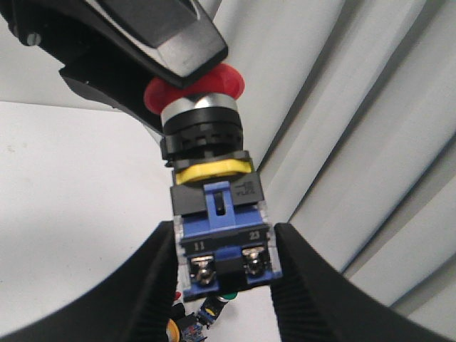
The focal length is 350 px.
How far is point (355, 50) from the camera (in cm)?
49.4
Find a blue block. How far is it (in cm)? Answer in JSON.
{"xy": [224, 241], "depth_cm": 10.1}
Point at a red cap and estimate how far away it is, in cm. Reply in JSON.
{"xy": [193, 90], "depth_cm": 11.6}
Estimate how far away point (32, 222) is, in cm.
53.9
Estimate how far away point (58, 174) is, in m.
0.643
